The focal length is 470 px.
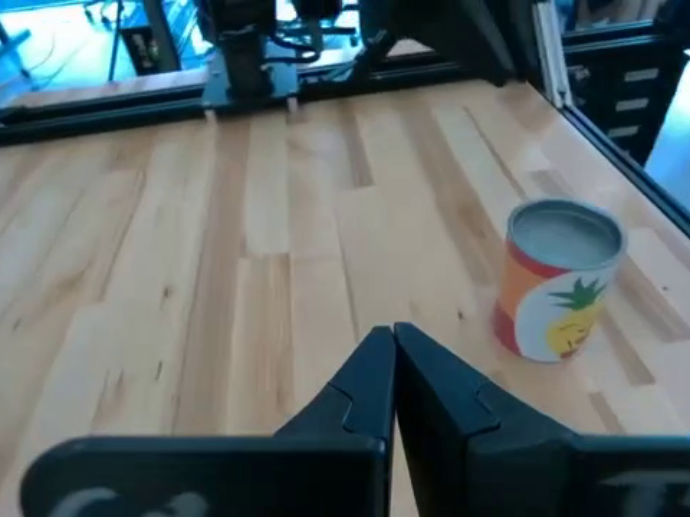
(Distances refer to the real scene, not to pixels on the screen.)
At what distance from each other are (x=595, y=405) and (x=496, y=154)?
0.291m

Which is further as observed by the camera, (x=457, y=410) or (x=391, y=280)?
(x=391, y=280)

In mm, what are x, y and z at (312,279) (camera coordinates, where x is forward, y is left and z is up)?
(376, 26, -17)

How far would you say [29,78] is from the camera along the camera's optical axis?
119.54 inches

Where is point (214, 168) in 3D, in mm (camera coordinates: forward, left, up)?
(518, 144, 100)

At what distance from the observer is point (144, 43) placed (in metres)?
2.273

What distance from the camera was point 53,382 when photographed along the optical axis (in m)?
0.324

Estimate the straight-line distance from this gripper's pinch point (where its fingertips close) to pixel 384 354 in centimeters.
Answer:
2.3

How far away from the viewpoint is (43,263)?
0.422 meters

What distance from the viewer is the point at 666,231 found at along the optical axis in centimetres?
37.6

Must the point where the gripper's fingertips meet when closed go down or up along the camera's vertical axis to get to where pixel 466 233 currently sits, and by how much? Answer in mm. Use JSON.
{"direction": "up", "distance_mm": 42}

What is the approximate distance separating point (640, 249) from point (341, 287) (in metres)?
0.239

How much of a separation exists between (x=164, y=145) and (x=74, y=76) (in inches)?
119.03

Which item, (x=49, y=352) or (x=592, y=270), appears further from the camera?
(x=49, y=352)

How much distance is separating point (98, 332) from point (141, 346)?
0.043m

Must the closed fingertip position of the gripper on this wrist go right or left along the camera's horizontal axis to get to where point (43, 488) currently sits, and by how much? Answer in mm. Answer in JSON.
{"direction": "left", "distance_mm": 34}

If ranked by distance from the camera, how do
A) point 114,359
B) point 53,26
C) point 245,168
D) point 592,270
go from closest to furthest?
1. point 592,270
2. point 114,359
3. point 245,168
4. point 53,26

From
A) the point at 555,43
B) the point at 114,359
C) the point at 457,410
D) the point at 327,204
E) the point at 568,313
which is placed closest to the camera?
the point at 457,410

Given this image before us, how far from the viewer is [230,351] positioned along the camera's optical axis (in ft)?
1.086

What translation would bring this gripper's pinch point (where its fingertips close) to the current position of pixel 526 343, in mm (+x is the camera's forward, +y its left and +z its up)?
(183, -104, -34)

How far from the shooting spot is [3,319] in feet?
1.227

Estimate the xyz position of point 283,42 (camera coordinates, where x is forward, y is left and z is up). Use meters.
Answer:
(0.600, 0.079, 0.278)

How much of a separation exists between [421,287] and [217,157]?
1.003 feet

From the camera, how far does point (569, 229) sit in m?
0.271

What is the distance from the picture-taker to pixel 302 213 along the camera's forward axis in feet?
1.450

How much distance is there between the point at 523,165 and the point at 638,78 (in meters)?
0.322

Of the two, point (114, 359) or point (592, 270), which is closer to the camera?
point (592, 270)
